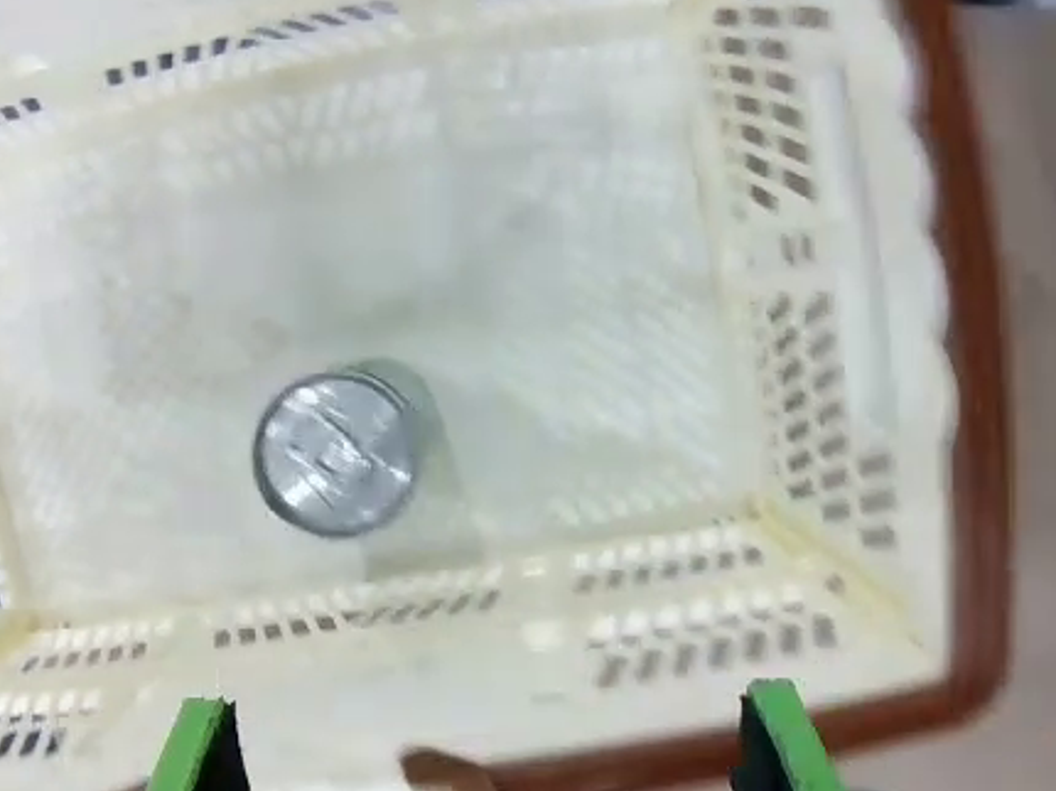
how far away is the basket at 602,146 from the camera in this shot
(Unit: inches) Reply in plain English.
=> Relative to the camera, the basket at 602,146 sits at a depth of 14.6 in.
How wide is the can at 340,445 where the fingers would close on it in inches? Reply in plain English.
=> A gripper closing on the can at 340,445 needs an opening of about 2.1 in.
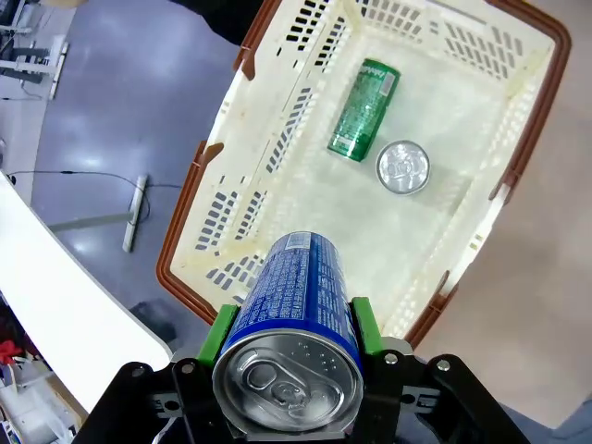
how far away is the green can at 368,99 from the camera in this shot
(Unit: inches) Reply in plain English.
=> Relative to the camera, the green can at 368,99 sits at a depth of 15.0 in.
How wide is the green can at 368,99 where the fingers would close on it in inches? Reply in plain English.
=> A gripper closing on the green can at 368,99 needs an opening of about 1.9 in.
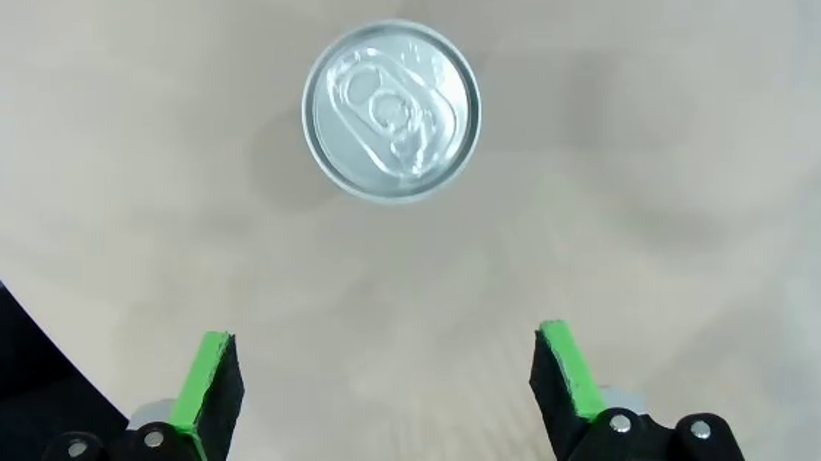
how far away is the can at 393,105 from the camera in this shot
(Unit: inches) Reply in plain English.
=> Relative to the camera, the can at 393,105 sits at a depth of 6.0 in.
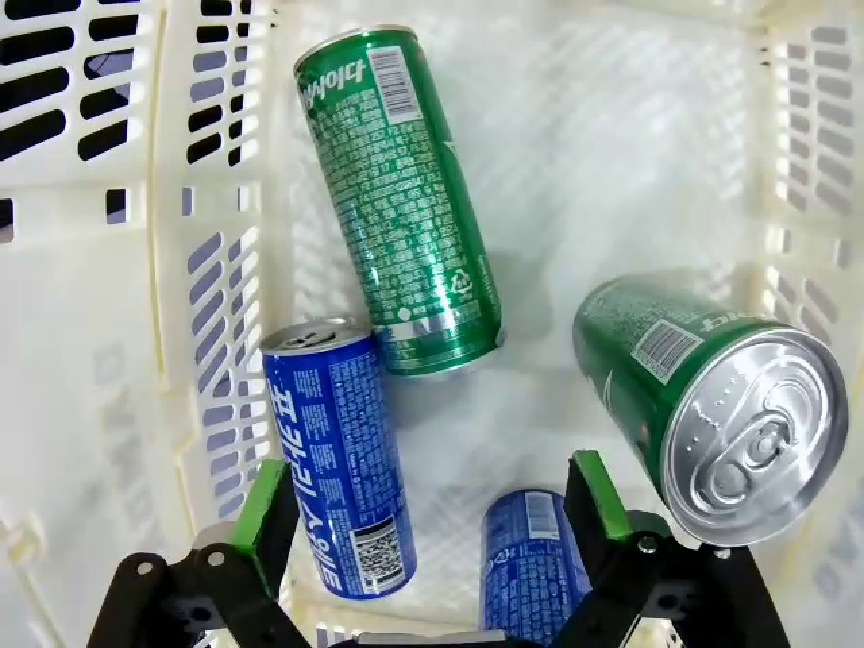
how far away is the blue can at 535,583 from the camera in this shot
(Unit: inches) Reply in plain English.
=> Relative to the camera, the blue can at 535,583 sits at a depth of 6.8 in.
